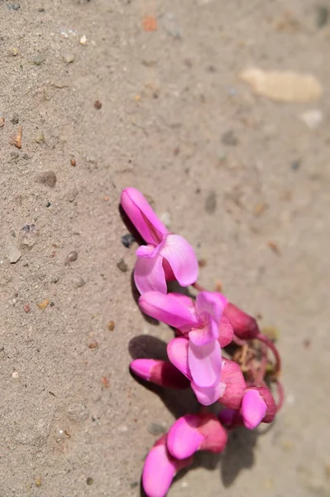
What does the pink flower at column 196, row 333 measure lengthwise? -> 13 millimeters.
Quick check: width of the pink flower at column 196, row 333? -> 8 millimeters.
